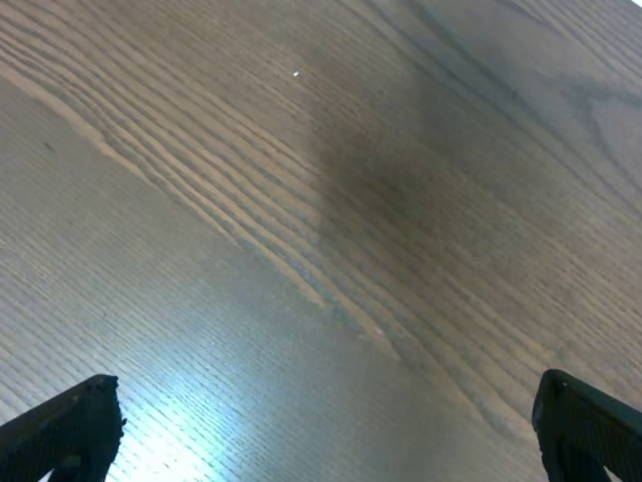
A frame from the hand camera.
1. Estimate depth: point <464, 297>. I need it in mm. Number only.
313
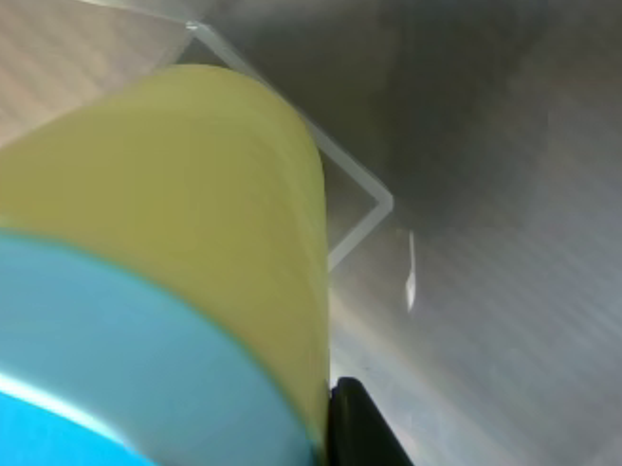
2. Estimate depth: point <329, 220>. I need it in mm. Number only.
167
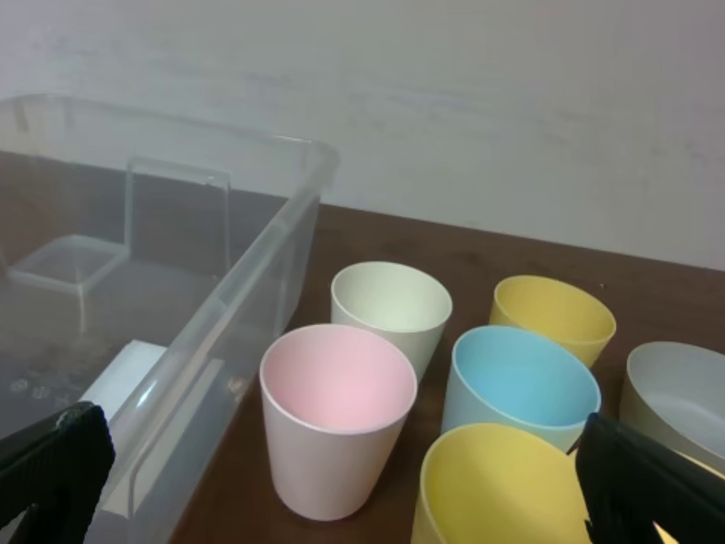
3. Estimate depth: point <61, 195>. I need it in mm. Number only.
423
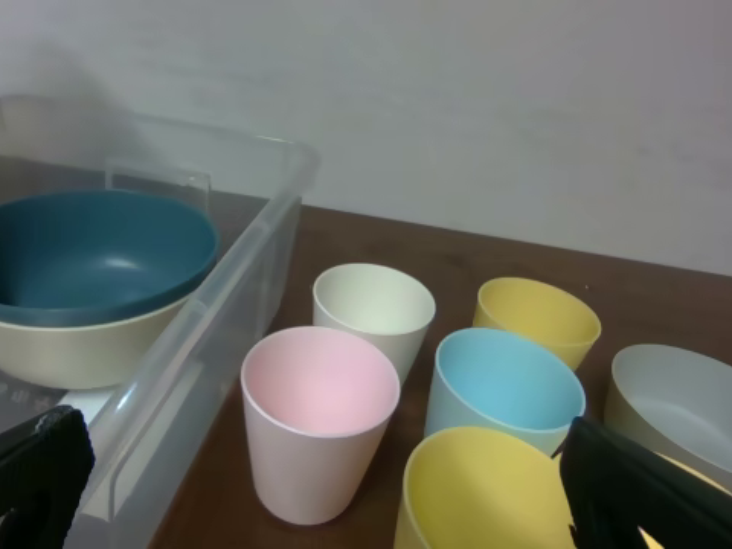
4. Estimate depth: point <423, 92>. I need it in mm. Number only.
554
